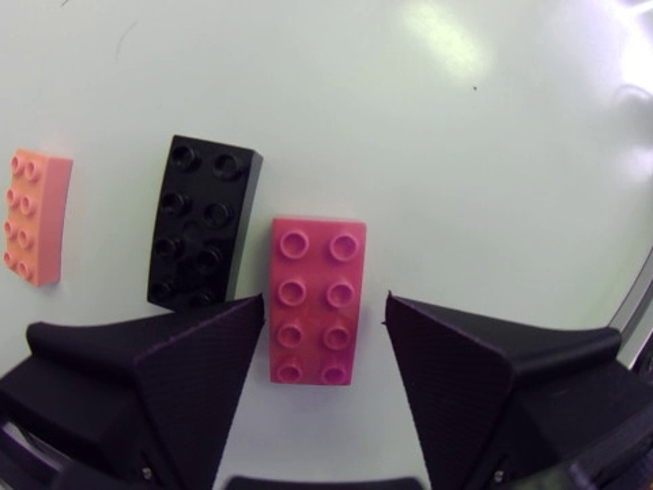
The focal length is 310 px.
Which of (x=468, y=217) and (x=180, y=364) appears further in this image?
(x=468, y=217)

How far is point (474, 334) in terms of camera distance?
0.070m

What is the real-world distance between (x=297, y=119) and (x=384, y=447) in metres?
0.167

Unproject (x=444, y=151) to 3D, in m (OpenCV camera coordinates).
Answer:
(0.049, -0.038, 0.117)

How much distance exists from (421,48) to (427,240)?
0.272 ft

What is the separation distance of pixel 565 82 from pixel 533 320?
13.1 centimetres

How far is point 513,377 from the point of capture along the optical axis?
4.9 centimetres

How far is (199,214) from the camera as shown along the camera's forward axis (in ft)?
0.319

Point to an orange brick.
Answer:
(37, 215)

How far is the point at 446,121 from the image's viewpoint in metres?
0.115

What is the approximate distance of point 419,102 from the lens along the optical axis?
0.113 m

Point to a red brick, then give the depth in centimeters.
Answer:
(319, 272), 11.6 centimeters

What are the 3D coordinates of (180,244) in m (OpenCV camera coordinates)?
(-0.050, 0.000, 0.098)

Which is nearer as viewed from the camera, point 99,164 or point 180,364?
point 180,364

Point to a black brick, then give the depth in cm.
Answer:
[203, 222], 9.6 cm

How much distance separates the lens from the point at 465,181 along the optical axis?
4.70 inches

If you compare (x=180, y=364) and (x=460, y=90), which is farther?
(x=460, y=90)

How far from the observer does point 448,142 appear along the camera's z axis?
0.381 ft

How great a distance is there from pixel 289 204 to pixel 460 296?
3.31 inches

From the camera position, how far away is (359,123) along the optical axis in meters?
0.113
